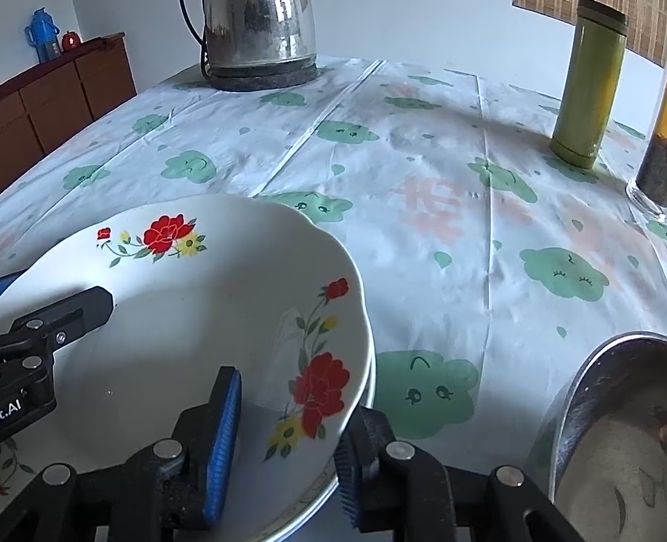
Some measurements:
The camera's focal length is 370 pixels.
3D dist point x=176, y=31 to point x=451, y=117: 1.988 m.
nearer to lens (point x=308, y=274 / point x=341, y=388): Point x=341, y=388.
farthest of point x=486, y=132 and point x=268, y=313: Point x=486, y=132.
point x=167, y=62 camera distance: 1.805 m.
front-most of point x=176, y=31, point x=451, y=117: Point x=451, y=117.
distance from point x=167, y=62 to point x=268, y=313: 2.278 m.
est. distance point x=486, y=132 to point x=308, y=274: 0.319 m.
